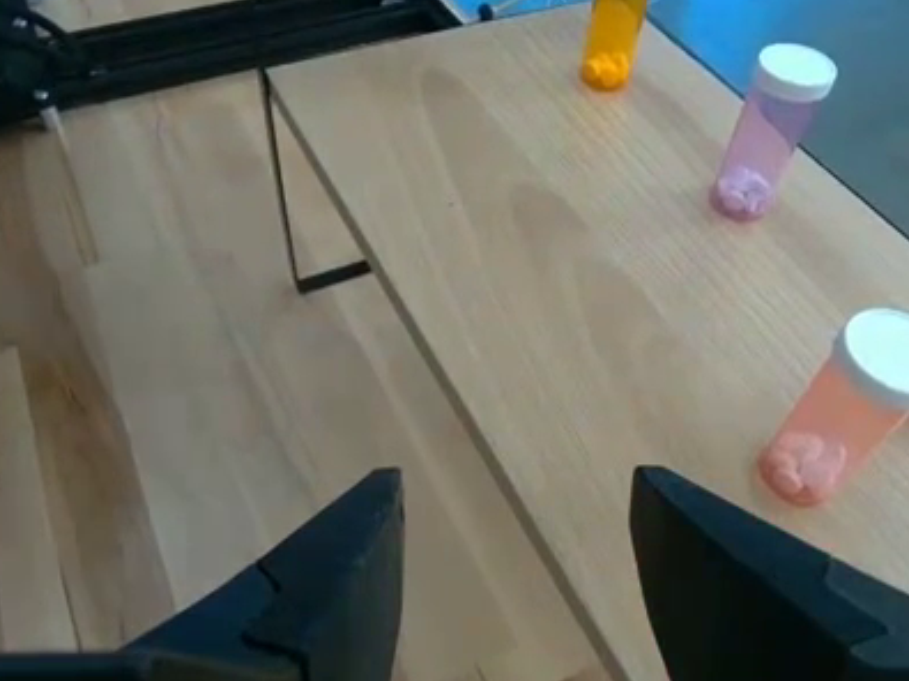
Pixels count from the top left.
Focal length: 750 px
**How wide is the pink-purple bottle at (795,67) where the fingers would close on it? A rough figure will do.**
approx. 0.02 m

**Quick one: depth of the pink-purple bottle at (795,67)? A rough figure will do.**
approx. 0.25 m

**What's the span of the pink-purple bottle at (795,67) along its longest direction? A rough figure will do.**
approx. 0.07 m

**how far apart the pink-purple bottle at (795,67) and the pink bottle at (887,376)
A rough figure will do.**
approx. 0.13 m

